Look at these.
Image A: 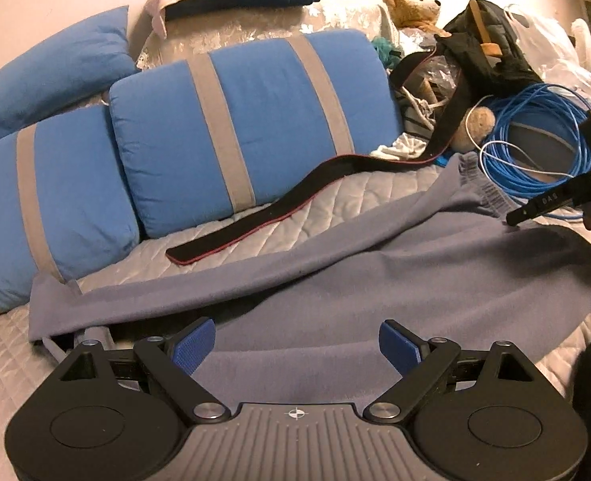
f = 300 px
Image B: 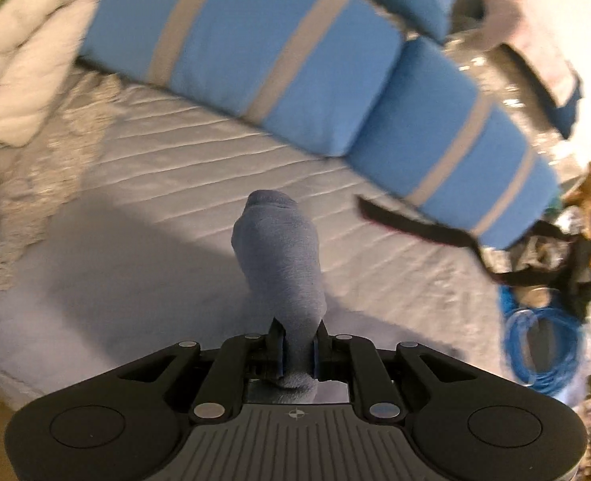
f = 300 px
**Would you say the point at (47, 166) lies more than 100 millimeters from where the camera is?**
Yes

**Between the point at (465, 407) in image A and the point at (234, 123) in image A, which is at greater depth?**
Looks like the point at (234, 123) in image A.

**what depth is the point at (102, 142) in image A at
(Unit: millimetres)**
The depth is 444 millimeters.

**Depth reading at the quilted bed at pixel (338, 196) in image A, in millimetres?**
Roughly 473 millimeters.

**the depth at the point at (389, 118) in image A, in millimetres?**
The depth is 585 millimeters.

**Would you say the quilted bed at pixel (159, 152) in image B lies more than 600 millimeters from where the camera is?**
No

